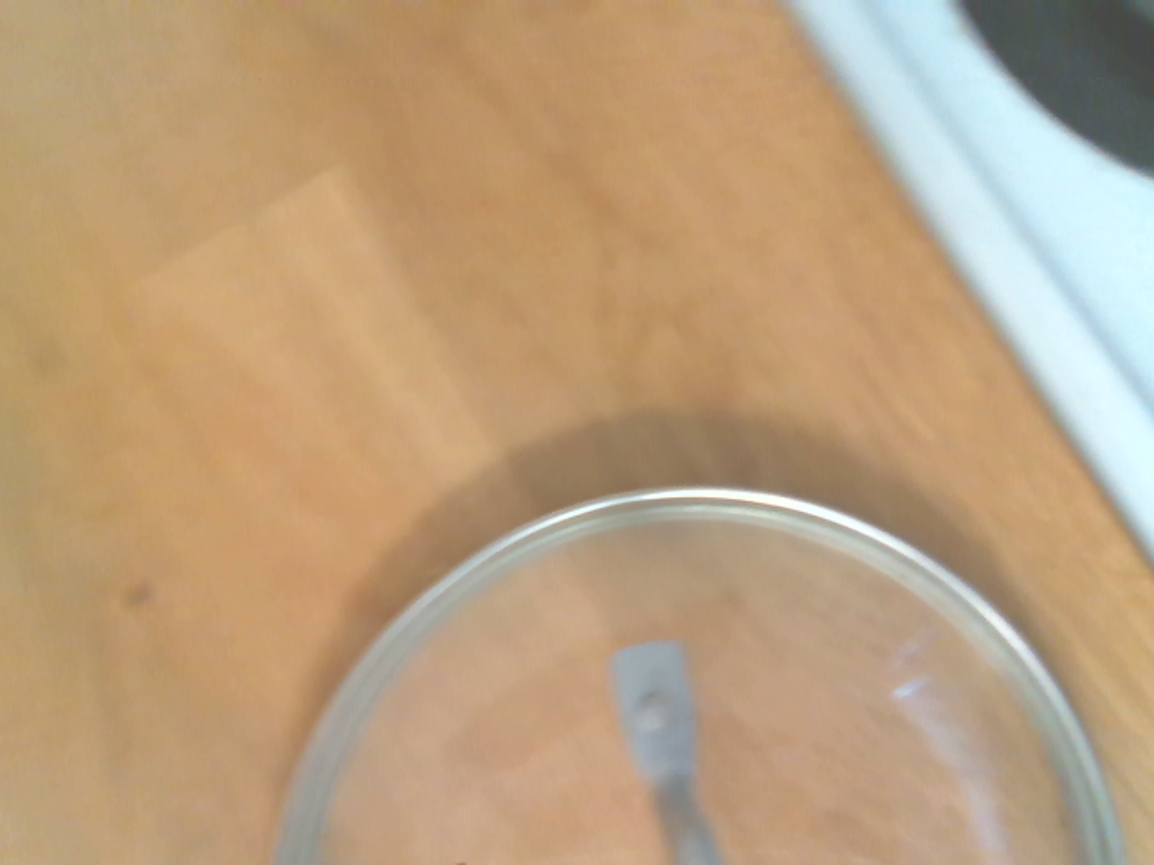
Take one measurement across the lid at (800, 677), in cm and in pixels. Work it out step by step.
Physical span ~ 13.4 cm
Opposite edges: (350, 677), (1048, 677)
Span in pixels = 1048 - 350 = 698 px
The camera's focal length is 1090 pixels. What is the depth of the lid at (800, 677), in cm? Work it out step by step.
Distance from the camera = focal length * physical span / span in pixels = 1090 * 13.4 / 698 = 20.9 cm
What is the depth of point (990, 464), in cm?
22.1
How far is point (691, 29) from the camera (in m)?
0.239
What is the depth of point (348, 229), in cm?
23.4
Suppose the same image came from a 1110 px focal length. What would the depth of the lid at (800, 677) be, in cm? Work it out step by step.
Distance from the camera = focal length * physical span / span in pixels = 1110 * 13.4 / 698 = 21.3 cm
